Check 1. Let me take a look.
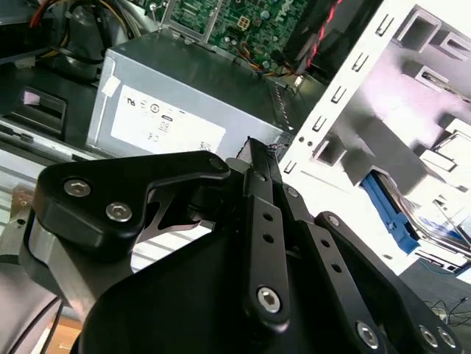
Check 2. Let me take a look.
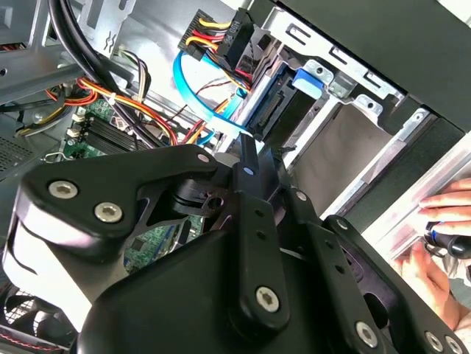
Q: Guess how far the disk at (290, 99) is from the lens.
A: 17.0 cm
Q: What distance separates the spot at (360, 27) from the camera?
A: 13.3 cm
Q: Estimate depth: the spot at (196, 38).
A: 16.3 cm
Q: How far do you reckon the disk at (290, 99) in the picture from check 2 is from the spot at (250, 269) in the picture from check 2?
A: 12.5 cm
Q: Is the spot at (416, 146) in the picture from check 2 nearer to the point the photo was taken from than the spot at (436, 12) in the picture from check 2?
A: no
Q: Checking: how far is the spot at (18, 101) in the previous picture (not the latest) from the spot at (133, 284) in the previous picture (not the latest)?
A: 21.5 cm
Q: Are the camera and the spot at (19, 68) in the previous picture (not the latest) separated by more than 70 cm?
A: no
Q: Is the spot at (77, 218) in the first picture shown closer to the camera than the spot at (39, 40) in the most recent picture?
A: yes
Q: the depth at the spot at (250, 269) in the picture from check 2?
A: 6.9 cm
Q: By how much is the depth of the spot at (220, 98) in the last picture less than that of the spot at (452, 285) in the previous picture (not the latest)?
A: 141.2 cm
